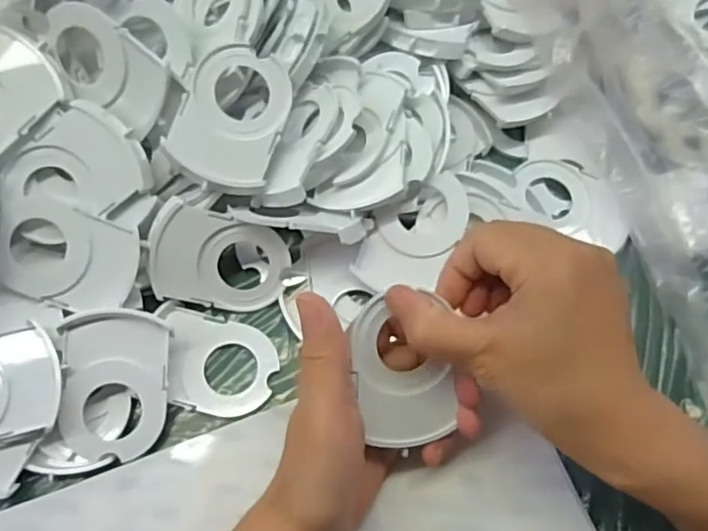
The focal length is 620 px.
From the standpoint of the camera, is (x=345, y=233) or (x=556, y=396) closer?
(x=556, y=396)

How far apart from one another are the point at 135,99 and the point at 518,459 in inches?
11.49

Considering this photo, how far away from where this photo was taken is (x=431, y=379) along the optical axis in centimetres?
29.3

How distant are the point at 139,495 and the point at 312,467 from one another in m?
0.11

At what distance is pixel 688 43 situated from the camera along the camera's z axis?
0.37 metres

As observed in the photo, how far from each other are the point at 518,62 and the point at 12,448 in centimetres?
37.0

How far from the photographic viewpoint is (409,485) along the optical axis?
0.32 meters

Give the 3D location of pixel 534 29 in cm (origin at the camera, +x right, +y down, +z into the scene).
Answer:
(11.5, -15.0, 40.0)

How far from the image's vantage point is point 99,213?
0.34 metres

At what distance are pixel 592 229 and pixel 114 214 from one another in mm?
281

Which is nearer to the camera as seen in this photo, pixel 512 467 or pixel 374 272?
pixel 512 467

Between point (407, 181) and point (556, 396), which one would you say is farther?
point (407, 181)

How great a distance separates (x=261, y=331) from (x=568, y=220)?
201 millimetres

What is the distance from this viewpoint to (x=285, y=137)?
0.37 m

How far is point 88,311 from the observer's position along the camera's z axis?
0.33m

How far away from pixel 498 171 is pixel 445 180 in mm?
53

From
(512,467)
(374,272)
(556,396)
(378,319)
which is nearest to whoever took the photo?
(556,396)

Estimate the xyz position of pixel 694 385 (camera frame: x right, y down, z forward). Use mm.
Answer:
(187, 66, 337)

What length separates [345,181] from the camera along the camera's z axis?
14.17 inches

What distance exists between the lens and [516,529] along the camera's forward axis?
313mm

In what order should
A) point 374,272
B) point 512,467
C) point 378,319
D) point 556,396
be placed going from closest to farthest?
1. point 556,396
2. point 378,319
3. point 512,467
4. point 374,272

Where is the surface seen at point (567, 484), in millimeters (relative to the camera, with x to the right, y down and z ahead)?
(112, 115, 321)

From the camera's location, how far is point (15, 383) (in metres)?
0.32
